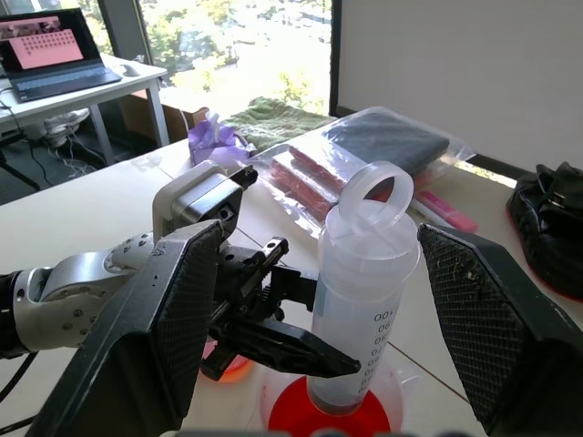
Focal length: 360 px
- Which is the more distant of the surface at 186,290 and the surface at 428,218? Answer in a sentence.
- That would be the surface at 428,218.
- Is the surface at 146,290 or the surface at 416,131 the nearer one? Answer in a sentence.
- The surface at 146,290 sits closer.
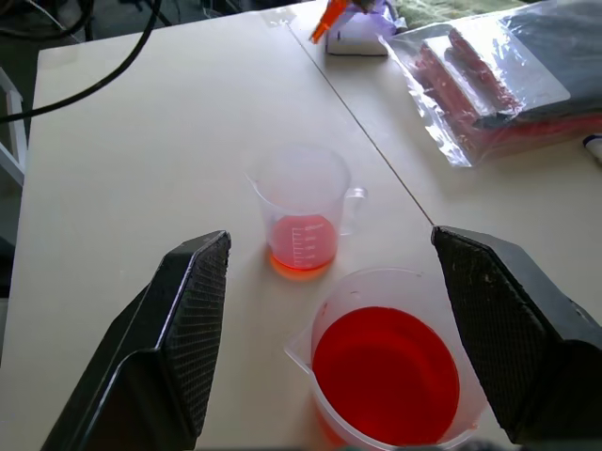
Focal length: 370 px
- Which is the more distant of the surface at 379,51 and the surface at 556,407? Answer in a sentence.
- That would be the surface at 379,51.
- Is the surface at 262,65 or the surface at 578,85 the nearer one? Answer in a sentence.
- The surface at 578,85 sits closer.
